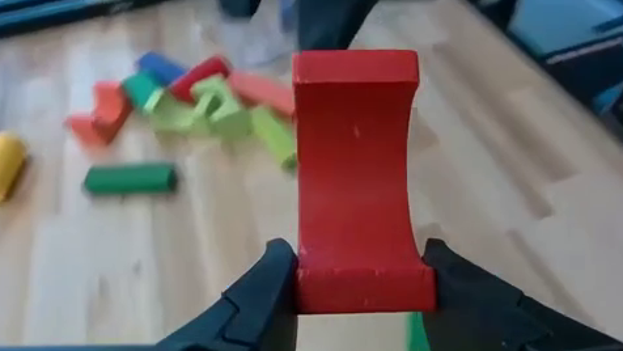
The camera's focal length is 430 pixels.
[request] How far away from the viewer does the spot at pixel (x=96, y=248) sit? Roughly is fine.
[reply] 333 millimetres.
[request] Need depth of the spot at pixel (x=496, y=185) from the camera. Roughly is fine.
[reply] 345 millimetres.
[request] What's the distance to the spot at pixel (x=398, y=96) from the camera position? Roughly is fine.
[reply] 103 millimetres.
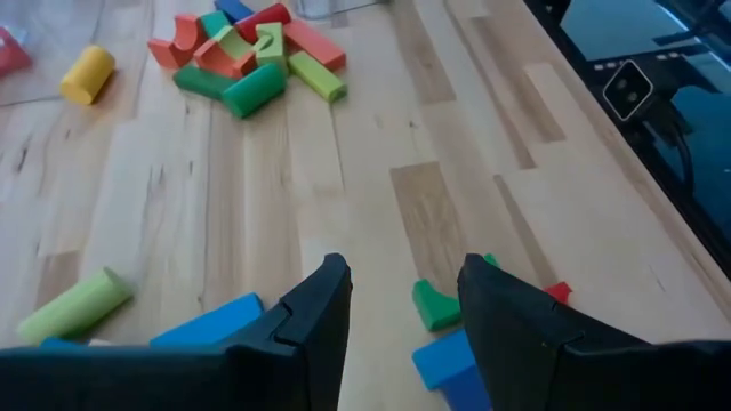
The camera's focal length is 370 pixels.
[request] How far away from the viewer does the spot at pixel (x=206, y=40) sit? Roughly is fine.
[reply] 440 millimetres.
[request] Need depth of the spot at pixel (x=431, y=123) from the camera. Roughly is fine.
[reply] 370 millimetres.
[request] What's the distance to the spot at pixel (x=474, y=45) from the camera position? Roughly is fine.
[reply] 434 millimetres.
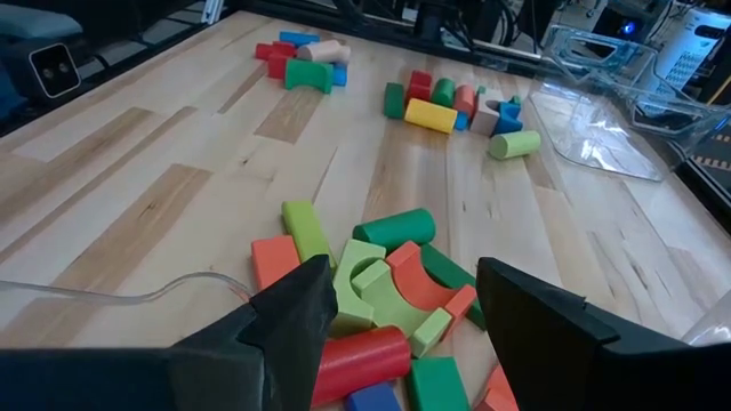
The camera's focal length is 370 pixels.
[request] How far away from the viewer does the spot at pixel (x=473, y=180) sit? Roughly is fine.
[reply] 402 millimetres.
[request] Need depth of the spot at pixel (x=120, y=155) from the camera. Roughly is fine.
[reply] 326 millimetres.
[request] What's the distance to the spot at pixel (x=103, y=150) from the camera position? Roughly is fine.
[reply] 328 millimetres.
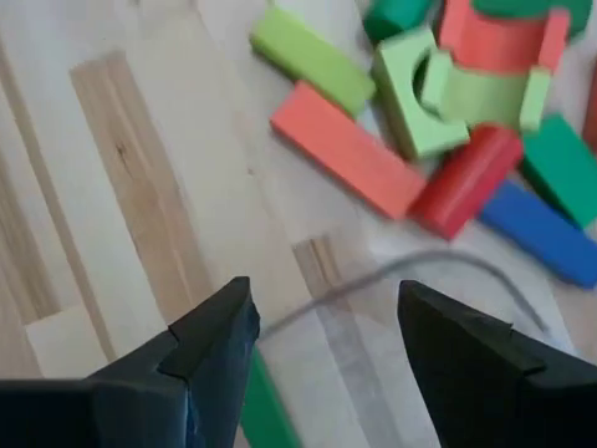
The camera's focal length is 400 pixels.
[request] How far away from the viewer does the spot at pixel (x=113, y=164) sit? Roughly is fine.
[reply] 246 millimetres.
[request] Need depth of the spot at pixel (x=80, y=344) from the camera. Roughly is fine.
[reply] 250 millimetres.
[request] What's the distance to the spot at pixel (x=127, y=167) from the camera position? Roughly is fine.
[reply] 245 millimetres.
